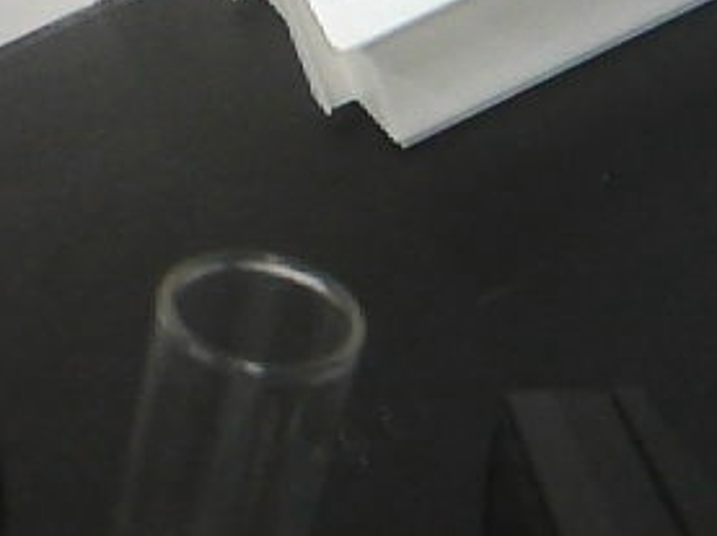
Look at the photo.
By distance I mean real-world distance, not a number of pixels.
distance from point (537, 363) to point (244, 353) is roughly 20.7cm
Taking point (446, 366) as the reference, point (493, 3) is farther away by 6.2cm.
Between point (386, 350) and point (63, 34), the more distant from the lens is point (63, 34).
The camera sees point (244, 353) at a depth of 12.8cm.
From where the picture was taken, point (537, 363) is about 32.7cm away.
